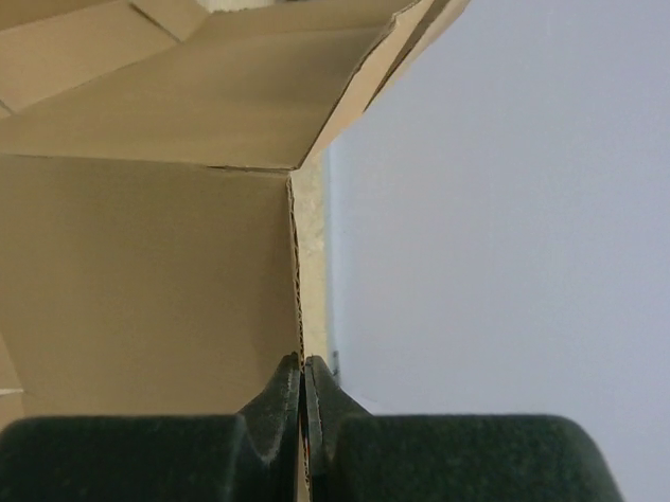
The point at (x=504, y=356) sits 61.7 cm from the camera.
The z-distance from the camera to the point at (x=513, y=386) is 61.9 cm.
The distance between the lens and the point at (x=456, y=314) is 64.6 cm.
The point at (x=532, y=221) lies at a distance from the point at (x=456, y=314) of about 16.5 cm.
